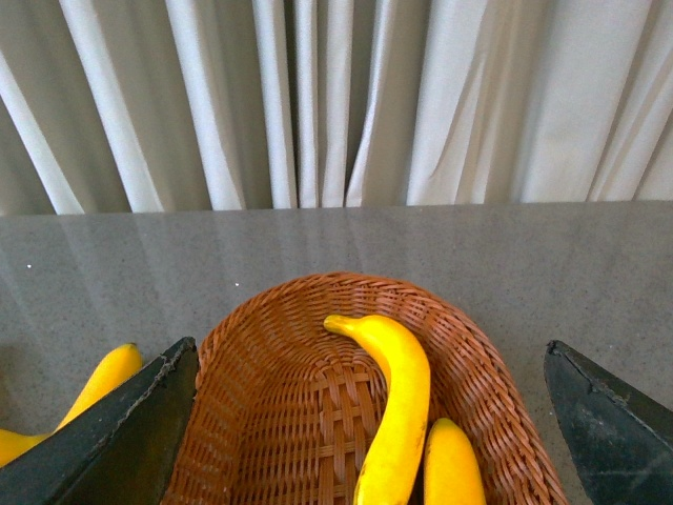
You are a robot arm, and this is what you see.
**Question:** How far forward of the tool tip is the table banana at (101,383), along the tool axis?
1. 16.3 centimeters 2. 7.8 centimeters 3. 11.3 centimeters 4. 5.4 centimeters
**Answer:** 1.

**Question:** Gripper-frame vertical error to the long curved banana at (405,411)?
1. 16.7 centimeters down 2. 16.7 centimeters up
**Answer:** 1.

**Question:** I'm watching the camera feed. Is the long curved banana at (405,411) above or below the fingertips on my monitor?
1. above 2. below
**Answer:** 2.

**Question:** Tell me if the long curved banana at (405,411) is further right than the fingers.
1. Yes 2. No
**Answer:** 1.

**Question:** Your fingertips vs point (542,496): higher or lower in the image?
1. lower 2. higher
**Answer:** 2.

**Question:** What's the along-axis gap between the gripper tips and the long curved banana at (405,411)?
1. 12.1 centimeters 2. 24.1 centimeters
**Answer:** 1.

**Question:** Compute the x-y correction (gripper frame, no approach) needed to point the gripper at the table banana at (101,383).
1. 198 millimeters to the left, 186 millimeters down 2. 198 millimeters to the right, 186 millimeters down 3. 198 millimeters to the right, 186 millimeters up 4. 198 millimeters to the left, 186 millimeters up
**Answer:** 1.

